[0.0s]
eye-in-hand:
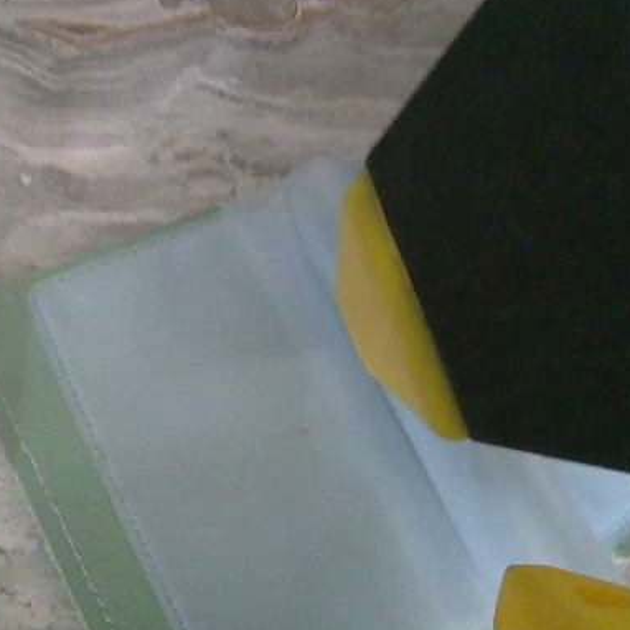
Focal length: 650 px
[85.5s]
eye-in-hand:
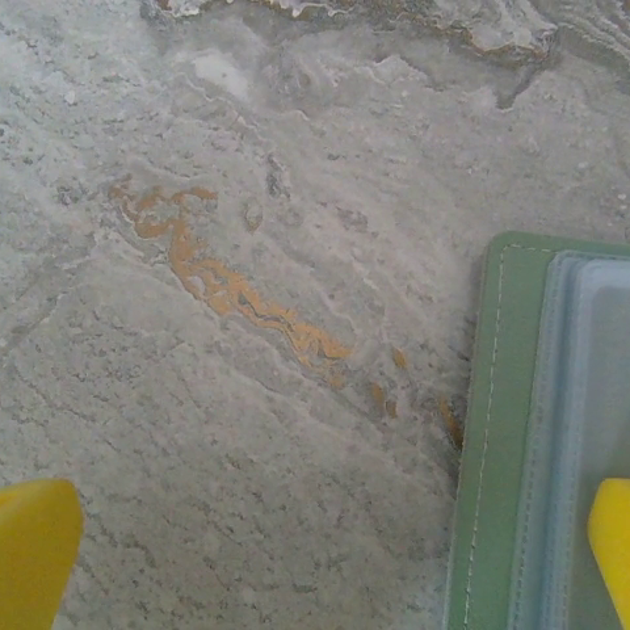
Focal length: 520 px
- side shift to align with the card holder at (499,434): right: 1.3 inches
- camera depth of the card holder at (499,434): 4.1 inches
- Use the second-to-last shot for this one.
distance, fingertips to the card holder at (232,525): 1.3 inches
